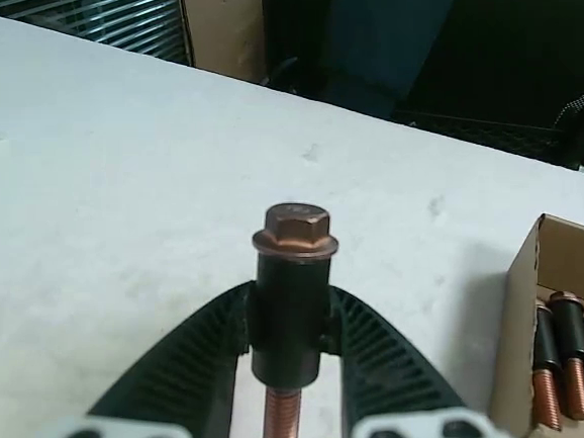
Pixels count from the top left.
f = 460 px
Operator: 6 inches: is the point at 199,295 farther than that from the camera?
Robot: Yes
Operator: depth from camera for the point at 357,201
Answer in inches. Just the number.
Robot: 12.9
Operator: Estimate, in the real 3D scene, the distance from the point at 140,381 to the point at 298,269. Answer in inches. Just the number.
Robot: 1.7
Operator: how far away is the point at 321,296 from the camera in this shot
Answer in inches. Just the number.
Robot: 4.7
Operator: How far back from the lens is the point at 140,381 (inches)? Just the number.
Robot: 3.6
Operator: Which one is less deep in the scene, the point at 98,129 or the point at 298,269?
Robot: point at 298,269
Operator: How far back from the lens is the point at 23,362 (inches)? Just the number.
Robot: 8.7
